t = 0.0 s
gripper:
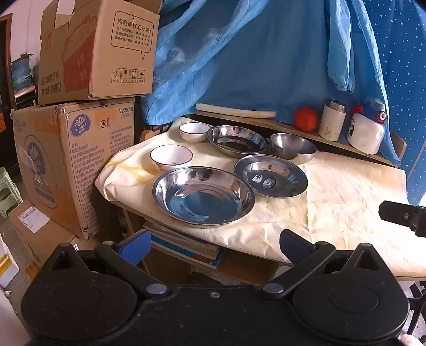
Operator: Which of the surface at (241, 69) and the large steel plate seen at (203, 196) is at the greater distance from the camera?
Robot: The surface at (241, 69).
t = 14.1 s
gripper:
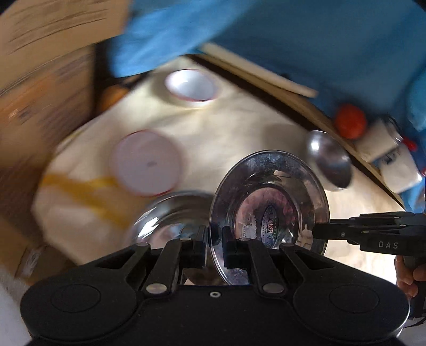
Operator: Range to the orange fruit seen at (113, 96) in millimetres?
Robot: About 235 mm.
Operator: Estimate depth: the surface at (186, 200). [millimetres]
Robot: About 227 mm.
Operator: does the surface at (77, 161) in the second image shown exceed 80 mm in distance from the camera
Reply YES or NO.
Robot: YES.
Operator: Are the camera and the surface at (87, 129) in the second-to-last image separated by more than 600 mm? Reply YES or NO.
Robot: NO.
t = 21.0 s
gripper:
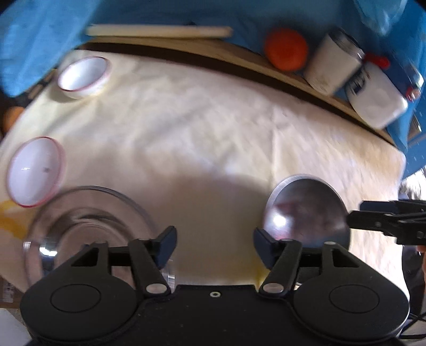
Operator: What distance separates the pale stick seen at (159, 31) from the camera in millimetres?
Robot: About 223 mm.
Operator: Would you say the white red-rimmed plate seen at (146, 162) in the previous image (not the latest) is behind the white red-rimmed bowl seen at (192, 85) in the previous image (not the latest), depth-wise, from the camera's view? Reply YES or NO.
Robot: NO.
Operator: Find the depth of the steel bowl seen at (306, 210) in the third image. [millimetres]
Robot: About 185 mm.
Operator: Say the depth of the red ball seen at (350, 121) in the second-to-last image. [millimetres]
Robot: About 304 mm.
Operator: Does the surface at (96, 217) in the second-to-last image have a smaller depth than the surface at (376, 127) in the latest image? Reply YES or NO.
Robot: YES.
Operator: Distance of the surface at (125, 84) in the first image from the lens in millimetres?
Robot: About 309 mm.
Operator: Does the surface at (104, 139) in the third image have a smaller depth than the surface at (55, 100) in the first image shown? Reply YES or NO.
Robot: YES.
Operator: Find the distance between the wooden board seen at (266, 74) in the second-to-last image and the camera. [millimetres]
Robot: About 310 mm.
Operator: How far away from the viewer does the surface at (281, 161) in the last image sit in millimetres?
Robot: About 270 mm.
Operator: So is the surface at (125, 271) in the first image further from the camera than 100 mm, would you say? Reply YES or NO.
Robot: NO.
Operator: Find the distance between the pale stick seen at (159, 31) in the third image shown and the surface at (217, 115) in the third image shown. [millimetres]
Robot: About 163 mm.
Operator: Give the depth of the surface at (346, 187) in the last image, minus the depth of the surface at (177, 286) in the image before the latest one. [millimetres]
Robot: 221 mm.
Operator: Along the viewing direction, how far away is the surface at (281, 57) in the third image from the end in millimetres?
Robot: About 462 mm.
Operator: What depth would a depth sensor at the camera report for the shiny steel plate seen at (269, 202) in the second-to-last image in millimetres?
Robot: About 185 mm.
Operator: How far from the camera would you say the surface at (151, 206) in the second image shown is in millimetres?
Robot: About 209 mm.
